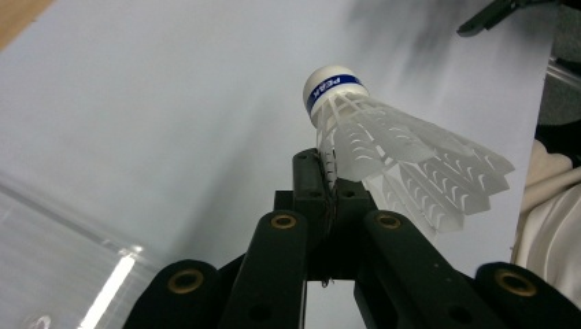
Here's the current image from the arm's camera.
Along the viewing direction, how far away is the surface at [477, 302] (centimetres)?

about 5.0 cm

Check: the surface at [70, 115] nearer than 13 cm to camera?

no

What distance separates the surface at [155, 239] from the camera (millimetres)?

about 237 mm

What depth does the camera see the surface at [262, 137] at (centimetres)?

about 27.4 cm

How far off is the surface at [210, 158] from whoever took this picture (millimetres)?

about 264 mm

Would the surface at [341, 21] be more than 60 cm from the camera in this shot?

no

